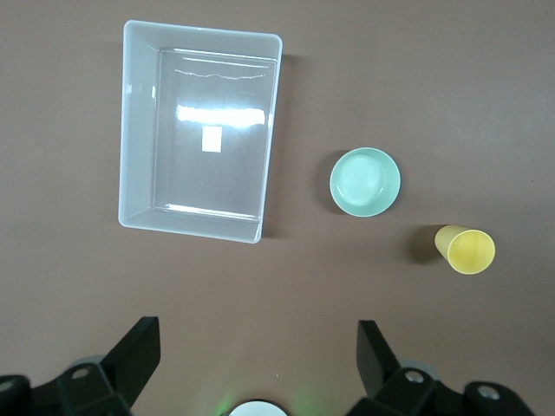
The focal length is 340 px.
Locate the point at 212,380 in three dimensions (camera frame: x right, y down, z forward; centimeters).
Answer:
(-14.6, 36.2, 71.5)

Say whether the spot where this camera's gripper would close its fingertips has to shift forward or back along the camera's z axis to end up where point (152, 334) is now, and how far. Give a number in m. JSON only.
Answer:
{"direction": "back", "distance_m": 0.021}

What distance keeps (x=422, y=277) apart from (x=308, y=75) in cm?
43.5

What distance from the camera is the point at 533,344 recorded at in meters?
0.656

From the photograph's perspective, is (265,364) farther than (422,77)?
Yes

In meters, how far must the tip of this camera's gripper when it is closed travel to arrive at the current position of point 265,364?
0.594

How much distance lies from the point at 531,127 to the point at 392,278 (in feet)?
1.187

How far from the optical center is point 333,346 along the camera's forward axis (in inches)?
26.88

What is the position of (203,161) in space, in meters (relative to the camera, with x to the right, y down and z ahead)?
(-0.144, -0.094, 0.632)

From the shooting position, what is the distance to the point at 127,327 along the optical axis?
0.704 metres

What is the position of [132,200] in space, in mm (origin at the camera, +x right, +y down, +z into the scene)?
(-258, -19, 583)

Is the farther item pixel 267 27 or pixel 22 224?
pixel 22 224

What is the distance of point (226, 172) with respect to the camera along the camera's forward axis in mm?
633

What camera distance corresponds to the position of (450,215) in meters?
0.622

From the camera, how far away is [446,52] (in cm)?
57.1

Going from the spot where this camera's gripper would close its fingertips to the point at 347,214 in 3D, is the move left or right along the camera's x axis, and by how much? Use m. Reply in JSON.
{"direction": "right", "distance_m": 0.136}

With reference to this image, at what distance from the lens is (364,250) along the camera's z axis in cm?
64.3

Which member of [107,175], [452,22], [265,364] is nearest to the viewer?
[452,22]

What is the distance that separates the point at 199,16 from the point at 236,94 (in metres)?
0.147

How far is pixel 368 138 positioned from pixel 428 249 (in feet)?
0.786

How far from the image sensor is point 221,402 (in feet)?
2.371

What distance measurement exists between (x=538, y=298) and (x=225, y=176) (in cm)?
64.3

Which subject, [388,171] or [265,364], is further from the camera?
[265,364]

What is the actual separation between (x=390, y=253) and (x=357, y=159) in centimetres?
19.2

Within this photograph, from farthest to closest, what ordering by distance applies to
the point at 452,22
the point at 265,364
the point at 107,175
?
the point at 265,364 → the point at 107,175 → the point at 452,22

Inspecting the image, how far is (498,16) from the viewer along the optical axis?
1.826 ft

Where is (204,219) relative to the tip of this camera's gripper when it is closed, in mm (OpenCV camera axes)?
(-132, -47, 464)
